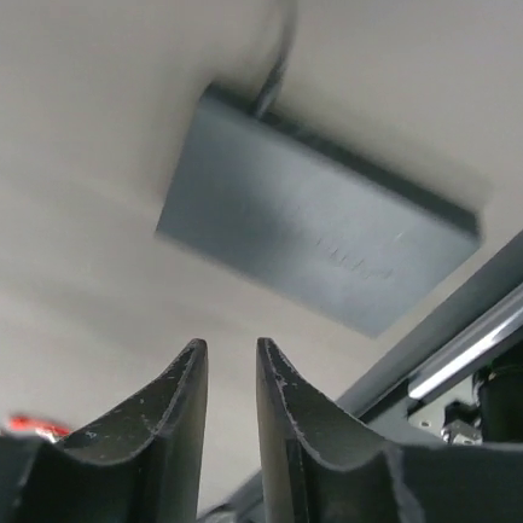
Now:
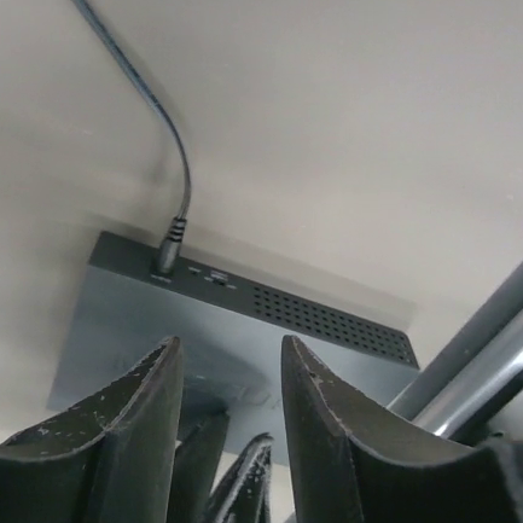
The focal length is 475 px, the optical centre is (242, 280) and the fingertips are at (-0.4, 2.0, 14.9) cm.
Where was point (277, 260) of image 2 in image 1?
[362, 121]
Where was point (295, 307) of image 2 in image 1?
[373, 169]
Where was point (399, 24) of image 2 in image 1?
out of view
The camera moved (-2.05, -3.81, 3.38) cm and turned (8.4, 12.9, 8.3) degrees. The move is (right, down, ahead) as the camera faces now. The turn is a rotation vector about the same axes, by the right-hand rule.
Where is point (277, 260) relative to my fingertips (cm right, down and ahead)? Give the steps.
Match in image 1: (362, 121)
Lens distortion: small
Corrected for the turn = (362, 121) rotated by (-8.4, -12.9, -8.3) degrees = (233, 191)
Disparity in y = 191 − 260 = -69 px
Pixels from centre = 191 − 280 = -89 px
Depth = (focal length × move down − pixels from centre × move ahead) / disparity = (475 × (-3.81) − (-89) × 3.38) / (-69) = (-1809.75 − (-300.82)) / (-69) = -1508.93 / (-69) = 21.9 cm
Right of the camera = (x − centre x) × depth / focal length = (277 − 242) × 21.9 / 475 = 1.6 cm
Down from the camera = (y − centre y) × depth / focal length = (260 − 280) × 21.9 / 475 = -0.9 cm
Offset = (right, down, depth) − fingertips = (1.6, -0.9, 21.9) − (-0.4, 2.0, 14.9) = (2.0, -2.9, 7.0) cm
Would the fingertips close on that exact spot? no
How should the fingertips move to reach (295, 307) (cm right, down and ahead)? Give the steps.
Match in image 1: (373, 169)
Lens distortion: small
Corrected for the turn = (373, 169) rotated by (-8.4, -12.9, -8.3) degrees = (250, 234)
Disparity in y = 234 − 307 = -73 px
Pixels from centre = 234 − 280 = -46 px
Depth = (focal length × move down − pixels from centre × move ahead) / disparity = (475 × (-3.81) − (-46) × 3.38) / (-73) = (-1809.75 − (-155.48)) / (-73) = -1654.27 / (-73) = 22.7 cm
Right of the camera = (x − centre x) × depth / focal length = (295 − 242) × 22.7 / 475 = 2.5 cm
Down from the camera = (y − centre y) × depth / focal length = (307 − 280) × 22.7 / 475 = 1.3 cm
Offset = (right, down, depth) − fingertips = (2.5, 1.3, 22.7) − (-0.4, 2.0, 14.9) = (2.9, -0.7, 7.8) cm
Would the fingertips close on that exact spot? no
